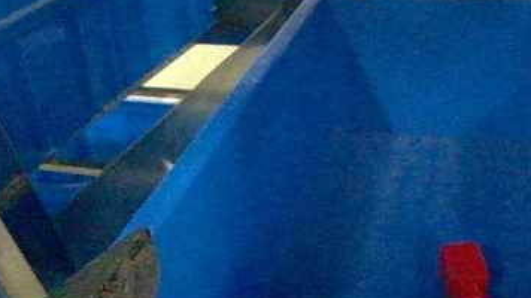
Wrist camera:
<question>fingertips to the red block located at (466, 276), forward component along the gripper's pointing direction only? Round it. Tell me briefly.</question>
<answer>Still 26 centimeters.</answer>
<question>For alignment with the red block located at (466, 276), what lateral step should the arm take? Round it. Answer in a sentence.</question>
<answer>It's 7 centimeters right.</answer>
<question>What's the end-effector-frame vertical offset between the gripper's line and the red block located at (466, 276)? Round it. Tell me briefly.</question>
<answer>Just 26 centimeters down.</answer>
